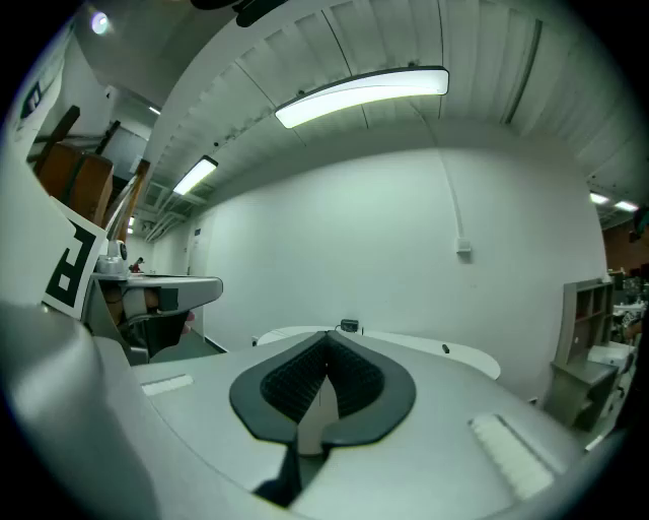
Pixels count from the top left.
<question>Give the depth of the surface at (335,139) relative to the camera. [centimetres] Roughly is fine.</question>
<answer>136 centimetres</answer>
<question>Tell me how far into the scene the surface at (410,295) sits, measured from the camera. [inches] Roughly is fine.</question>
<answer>35 inches</answer>
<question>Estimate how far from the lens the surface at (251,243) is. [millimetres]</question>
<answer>1611 millimetres</answer>
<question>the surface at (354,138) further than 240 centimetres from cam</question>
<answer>no</answer>
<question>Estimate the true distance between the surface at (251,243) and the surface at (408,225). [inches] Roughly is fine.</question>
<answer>60 inches</answer>
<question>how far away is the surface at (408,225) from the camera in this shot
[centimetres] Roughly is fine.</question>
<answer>96 centimetres</answer>
